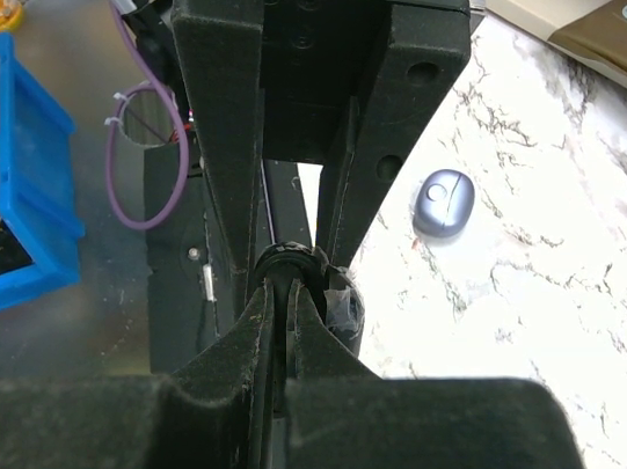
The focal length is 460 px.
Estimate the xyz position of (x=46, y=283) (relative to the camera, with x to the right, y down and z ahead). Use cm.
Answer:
(-23.7, 4.3, 39.5)

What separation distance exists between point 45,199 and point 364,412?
440 millimetres

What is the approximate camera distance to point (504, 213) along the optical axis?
0.414m

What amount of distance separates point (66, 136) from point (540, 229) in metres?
0.494

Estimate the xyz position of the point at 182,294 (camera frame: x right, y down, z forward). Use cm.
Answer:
(-12.1, 5.6, 41.8)

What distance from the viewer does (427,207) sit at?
39.8 centimetres

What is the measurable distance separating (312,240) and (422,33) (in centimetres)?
32.4

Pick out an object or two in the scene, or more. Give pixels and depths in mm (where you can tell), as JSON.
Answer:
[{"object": "blue bin", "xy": [39, 132], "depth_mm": 438}, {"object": "cable", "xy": [183, 151]}, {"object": "marble tabletop", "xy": [532, 306], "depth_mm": 379}, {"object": "case", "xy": [443, 203], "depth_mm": 396}]

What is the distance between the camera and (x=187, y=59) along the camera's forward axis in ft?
0.363

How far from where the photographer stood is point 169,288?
1.384ft

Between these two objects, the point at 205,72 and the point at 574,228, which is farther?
the point at 574,228

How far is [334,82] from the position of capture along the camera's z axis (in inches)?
5.60

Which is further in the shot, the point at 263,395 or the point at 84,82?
the point at 84,82

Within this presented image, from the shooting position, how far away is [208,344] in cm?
39.6

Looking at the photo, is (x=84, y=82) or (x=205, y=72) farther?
(x=84, y=82)

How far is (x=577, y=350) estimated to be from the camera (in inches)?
14.24

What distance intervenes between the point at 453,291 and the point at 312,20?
318 millimetres

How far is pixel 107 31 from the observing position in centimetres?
56.9
